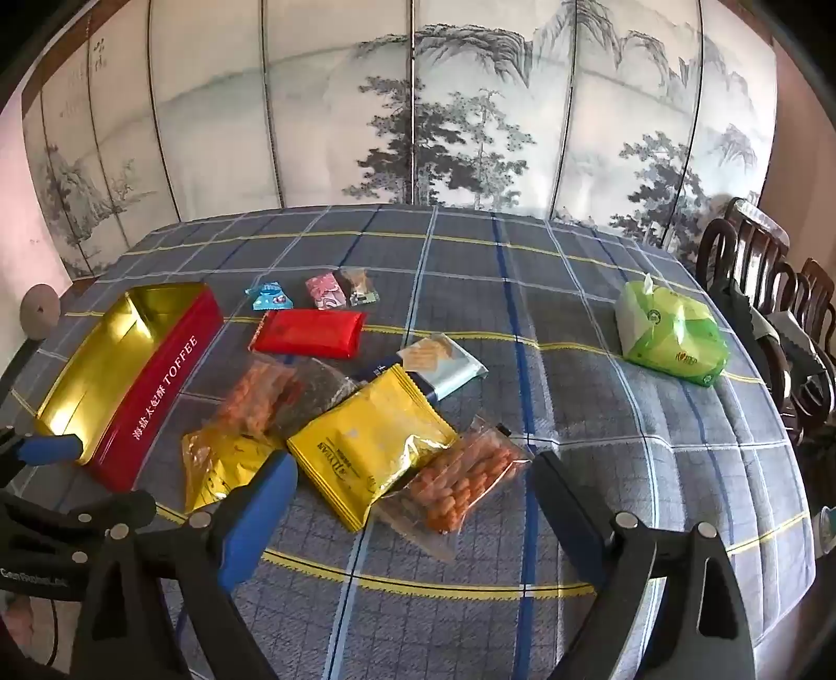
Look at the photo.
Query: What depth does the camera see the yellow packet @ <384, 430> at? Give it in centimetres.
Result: 20.0 centimetres
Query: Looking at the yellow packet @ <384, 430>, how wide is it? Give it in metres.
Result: 0.059 metres
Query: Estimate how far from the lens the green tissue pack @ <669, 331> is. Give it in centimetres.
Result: 24.3 centimetres
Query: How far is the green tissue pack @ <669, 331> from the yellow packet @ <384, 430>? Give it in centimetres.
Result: 28.6 centimetres
